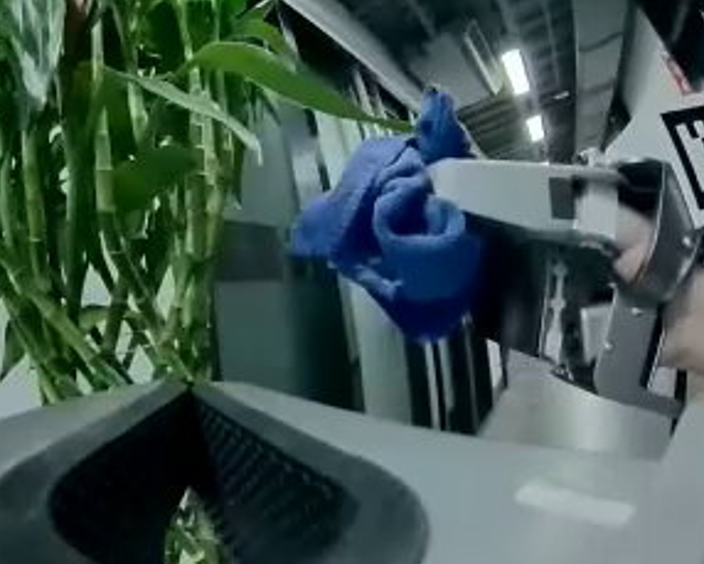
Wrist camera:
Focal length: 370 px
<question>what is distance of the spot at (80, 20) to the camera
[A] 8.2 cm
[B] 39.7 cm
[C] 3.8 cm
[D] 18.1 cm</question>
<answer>D</answer>
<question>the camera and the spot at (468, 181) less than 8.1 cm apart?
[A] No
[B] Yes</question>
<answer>A</answer>
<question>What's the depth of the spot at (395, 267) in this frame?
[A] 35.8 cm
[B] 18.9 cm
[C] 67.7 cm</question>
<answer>B</answer>
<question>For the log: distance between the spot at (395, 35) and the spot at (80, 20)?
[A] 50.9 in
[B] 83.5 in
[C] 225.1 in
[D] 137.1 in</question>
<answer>D</answer>
